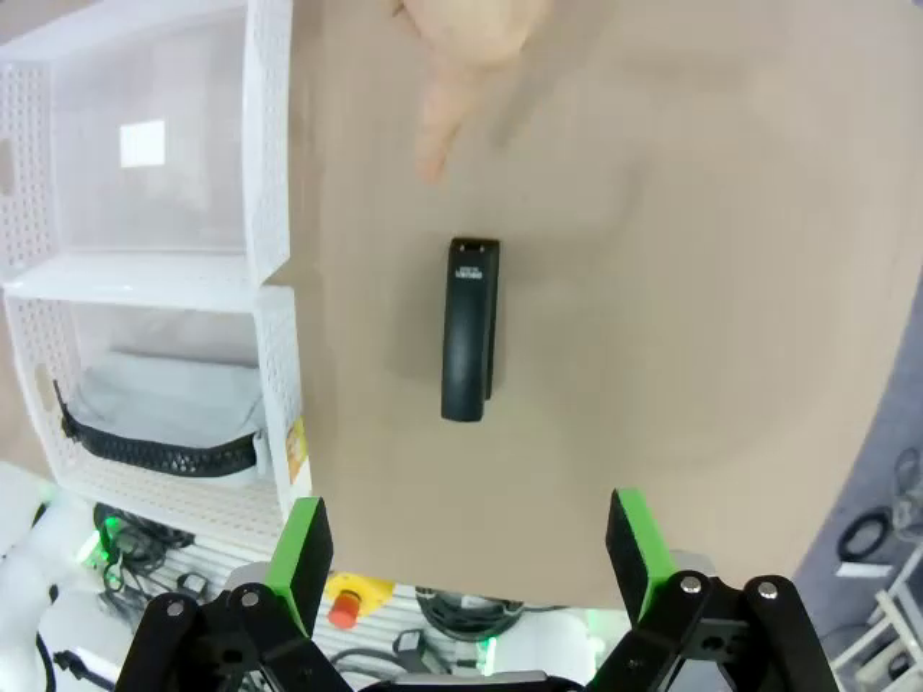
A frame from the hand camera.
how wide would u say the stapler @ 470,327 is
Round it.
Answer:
The stapler @ 470,327: about 3 cm.
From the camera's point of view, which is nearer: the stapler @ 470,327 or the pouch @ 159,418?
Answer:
Closer: the stapler
